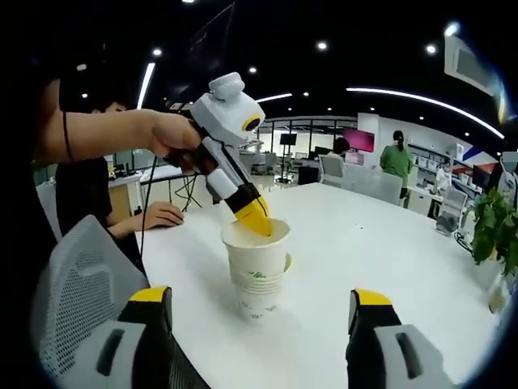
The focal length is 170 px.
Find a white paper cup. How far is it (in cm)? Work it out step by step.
Position in the image: (256, 254)
Opposite edges: (227, 247), (285, 247)
Size in the image = 285 - 227 = 58 px
True size ≈ 5.5 cm
Distance = focal length * true size / size in the image = 170 * 5.5 / 58 = 16.1 cm
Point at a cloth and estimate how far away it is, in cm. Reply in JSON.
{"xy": [396, 162], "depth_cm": 164.7}
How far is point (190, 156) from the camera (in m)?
0.201
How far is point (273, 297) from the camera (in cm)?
18.0
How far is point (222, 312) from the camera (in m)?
0.217
